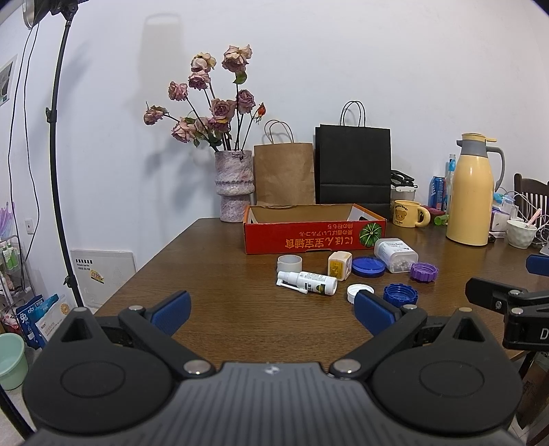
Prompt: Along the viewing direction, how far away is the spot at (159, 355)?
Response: The spot at (159, 355) sits about 6.2 cm away.

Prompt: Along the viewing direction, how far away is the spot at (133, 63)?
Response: The spot at (133, 63) sits about 79.9 cm away.

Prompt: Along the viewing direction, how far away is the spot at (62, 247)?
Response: The spot at (62, 247) sits about 64.5 cm away.

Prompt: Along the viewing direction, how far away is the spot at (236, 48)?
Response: The spot at (236, 48) sits about 53.9 cm away.

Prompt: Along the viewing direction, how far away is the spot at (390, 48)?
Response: The spot at (390, 48) sits about 77.1 cm away.

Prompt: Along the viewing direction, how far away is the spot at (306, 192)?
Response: The spot at (306, 192) sits about 86.4 cm away.

